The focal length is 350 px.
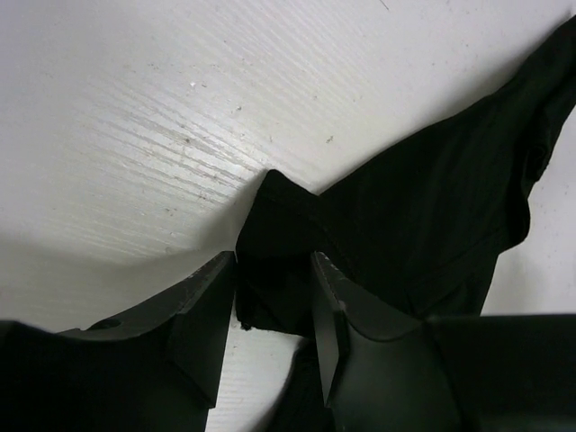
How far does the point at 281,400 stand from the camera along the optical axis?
7.61 inches

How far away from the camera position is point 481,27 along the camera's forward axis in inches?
10.28

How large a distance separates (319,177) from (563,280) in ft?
1.475

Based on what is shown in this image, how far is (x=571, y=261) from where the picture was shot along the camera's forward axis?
0.461 meters

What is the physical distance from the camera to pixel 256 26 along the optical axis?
15.5 cm

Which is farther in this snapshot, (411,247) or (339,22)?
(411,247)

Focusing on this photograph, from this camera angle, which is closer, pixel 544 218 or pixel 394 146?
pixel 394 146

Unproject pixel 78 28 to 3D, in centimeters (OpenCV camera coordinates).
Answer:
(-6.9, -6.5, 11.8)

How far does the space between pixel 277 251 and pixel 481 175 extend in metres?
0.186

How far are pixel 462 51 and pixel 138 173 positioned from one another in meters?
0.243

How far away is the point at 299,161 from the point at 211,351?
0.105m

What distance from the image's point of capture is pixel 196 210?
0.494 ft

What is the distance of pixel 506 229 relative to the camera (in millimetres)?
298

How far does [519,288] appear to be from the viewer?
1.215 feet

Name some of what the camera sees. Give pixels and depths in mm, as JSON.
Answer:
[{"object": "clothes", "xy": [432, 207], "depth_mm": 238}]

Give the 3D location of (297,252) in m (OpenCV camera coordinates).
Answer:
(0.008, 0.016, 0.179)

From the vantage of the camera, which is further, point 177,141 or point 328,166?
point 328,166

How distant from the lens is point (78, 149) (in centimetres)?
12.2
